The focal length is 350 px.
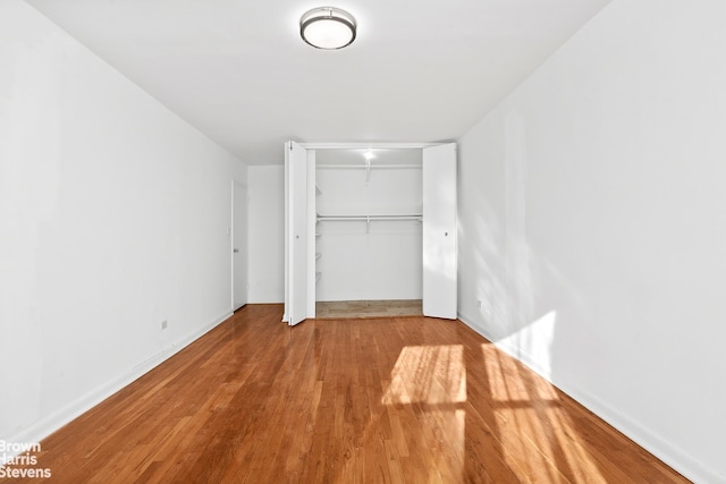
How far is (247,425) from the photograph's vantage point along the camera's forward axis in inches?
80.8

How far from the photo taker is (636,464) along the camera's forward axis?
165 cm

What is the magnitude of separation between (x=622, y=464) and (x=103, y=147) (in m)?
3.68

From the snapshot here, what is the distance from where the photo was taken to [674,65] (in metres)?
1.64

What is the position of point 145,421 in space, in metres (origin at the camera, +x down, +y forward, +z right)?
(1.10, 2.12, -1.33)

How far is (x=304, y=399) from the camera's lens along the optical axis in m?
2.39

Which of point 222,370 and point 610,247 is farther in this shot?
point 222,370

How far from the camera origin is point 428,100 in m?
3.31

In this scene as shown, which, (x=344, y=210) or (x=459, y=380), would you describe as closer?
(x=459, y=380)

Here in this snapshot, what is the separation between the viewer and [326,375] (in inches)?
111

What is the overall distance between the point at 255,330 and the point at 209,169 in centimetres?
212

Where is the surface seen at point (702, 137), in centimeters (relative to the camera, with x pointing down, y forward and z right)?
(-46, 152, 149)

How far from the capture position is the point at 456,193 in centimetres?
475

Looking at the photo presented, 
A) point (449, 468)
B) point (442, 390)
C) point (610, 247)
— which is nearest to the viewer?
point (449, 468)

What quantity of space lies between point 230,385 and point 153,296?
1193 millimetres

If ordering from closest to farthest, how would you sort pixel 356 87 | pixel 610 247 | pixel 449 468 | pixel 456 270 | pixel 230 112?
pixel 449 468
pixel 610 247
pixel 356 87
pixel 230 112
pixel 456 270

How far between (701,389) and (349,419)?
5.68 ft

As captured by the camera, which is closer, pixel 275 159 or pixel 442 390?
pixel 442 390

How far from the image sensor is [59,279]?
2.12 meters

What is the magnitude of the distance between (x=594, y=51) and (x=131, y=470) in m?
3.44

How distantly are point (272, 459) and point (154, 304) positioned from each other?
6.86 ft

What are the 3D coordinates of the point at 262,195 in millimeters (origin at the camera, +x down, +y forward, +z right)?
(-819, 6086, -1768)

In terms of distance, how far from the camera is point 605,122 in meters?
2.07
